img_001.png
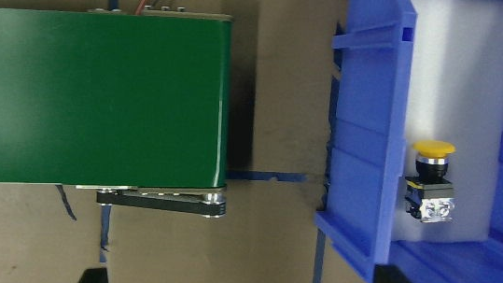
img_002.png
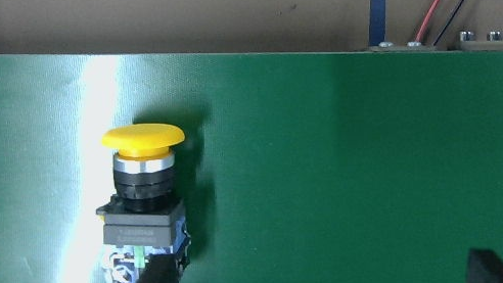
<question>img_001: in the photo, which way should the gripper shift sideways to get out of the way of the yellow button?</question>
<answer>left</answer>
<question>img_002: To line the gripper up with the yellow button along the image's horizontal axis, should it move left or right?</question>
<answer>left</answer>
